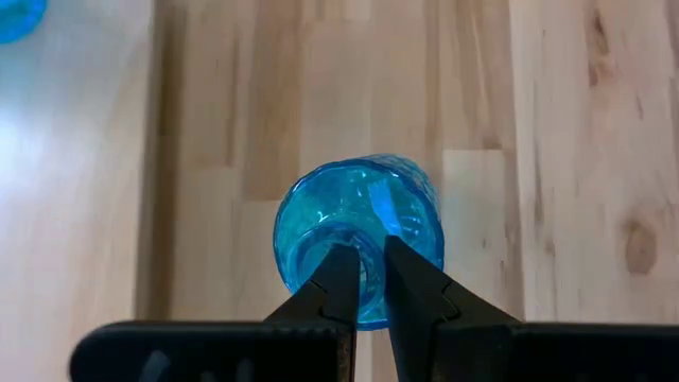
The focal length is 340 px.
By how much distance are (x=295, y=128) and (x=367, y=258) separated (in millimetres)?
132

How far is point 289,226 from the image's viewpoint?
11.6 centimetres

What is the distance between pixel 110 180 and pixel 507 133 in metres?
0.21

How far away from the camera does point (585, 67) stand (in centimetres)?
19.6

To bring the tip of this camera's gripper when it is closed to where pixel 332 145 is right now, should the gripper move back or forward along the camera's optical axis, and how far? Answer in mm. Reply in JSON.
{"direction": "forward", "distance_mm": 95}

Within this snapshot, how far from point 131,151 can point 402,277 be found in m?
0.16

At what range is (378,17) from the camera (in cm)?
20.9

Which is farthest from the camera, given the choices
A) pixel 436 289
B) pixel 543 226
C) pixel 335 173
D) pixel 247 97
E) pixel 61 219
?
pixel 247 97

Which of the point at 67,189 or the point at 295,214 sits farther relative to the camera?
the point at 67,189

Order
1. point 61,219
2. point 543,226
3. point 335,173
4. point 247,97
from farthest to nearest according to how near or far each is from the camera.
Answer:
1. point 247,97
2. point 543,226
3. point 61,219
4. point 335,173

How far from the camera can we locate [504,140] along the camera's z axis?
0.644 feet

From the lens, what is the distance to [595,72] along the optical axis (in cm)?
19.5

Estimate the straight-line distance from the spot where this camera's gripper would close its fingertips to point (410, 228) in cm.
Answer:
1.4

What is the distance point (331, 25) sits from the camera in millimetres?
211

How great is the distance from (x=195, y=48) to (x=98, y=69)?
2.43 inches

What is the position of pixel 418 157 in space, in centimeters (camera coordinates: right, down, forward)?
(4.5, -2.1, 20.0)

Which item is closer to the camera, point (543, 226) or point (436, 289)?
point (436, 289)

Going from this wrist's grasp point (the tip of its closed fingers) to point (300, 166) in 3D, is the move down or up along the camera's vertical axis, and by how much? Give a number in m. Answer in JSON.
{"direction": "up", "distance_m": 0.036}

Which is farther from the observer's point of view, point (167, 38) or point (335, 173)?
point (167, 38)

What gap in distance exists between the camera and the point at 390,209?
0.363 ft

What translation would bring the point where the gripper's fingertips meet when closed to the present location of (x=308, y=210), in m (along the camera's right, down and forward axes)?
(-0.021, -0.014, 0.005)

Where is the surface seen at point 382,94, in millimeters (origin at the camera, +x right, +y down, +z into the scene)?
(24, -59, 205)

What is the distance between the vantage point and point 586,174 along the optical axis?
7.50 inches

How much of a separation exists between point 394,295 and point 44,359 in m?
0.18

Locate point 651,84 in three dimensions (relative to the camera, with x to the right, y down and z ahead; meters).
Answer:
(0.175, -0.062, 0.191)

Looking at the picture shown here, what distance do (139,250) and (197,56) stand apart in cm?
12.6

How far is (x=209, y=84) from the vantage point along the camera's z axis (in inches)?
8.48
